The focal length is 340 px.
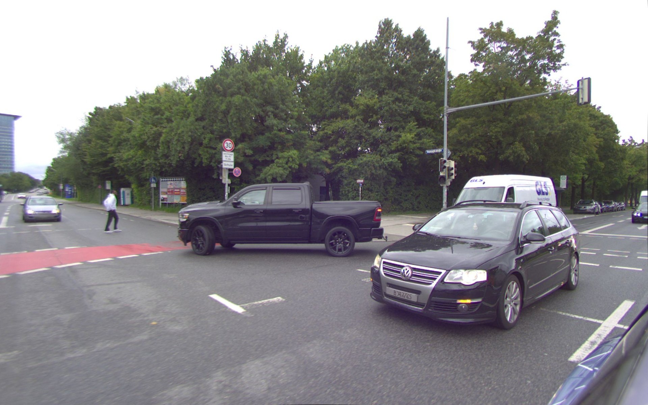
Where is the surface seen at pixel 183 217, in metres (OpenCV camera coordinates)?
(-3.70, 0.50, 9.08)

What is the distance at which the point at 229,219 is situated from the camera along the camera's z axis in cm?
907

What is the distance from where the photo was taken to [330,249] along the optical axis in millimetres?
8874

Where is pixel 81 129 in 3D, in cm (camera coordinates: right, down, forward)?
(-3599, -1012, 5069)

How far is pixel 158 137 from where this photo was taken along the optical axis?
81.5 feet

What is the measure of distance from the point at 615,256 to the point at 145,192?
120 feet

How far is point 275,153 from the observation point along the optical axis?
24084mm

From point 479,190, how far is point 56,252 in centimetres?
1476

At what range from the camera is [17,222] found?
718 inches

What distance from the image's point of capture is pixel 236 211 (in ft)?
29.6

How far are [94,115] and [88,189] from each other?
16614 millimetres

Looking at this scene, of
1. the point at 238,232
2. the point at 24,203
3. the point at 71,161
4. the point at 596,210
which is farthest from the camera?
the point at 71,161

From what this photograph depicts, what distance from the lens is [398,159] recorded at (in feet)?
75.9

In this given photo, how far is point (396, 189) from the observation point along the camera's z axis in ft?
86.2

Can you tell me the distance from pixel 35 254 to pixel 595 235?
19.8 metres

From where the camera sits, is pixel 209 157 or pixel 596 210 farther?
pixel 596 210

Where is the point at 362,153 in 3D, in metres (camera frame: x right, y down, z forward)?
(3.23, -3.29, 25.33)

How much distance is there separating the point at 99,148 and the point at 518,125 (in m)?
43.8

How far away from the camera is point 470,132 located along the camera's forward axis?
24.6 m

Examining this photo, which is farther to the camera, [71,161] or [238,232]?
[71,161]

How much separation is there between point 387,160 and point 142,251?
1773cm

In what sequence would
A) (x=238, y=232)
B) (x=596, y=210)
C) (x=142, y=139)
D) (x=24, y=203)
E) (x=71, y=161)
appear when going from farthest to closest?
1. (x=71, y=161)
2. (x=596, y=210)
3. (x=142, y=139)
4. (x=24, y=203)
5. (x=238, y=232)

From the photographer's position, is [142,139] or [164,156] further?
[142,139]
